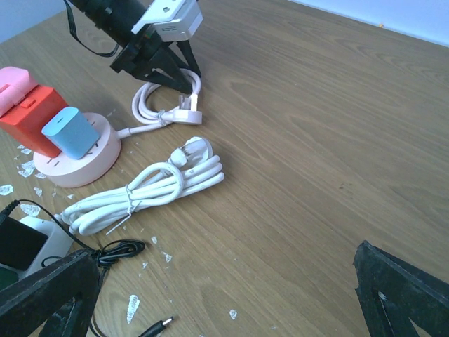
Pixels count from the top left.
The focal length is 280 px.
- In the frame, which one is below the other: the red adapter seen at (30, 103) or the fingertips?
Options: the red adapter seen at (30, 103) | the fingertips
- the fingertips
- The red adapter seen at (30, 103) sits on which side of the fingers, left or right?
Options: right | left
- left
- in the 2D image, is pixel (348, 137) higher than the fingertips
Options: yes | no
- yes
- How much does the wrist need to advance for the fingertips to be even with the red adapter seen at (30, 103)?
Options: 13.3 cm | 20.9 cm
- 20.9 cm
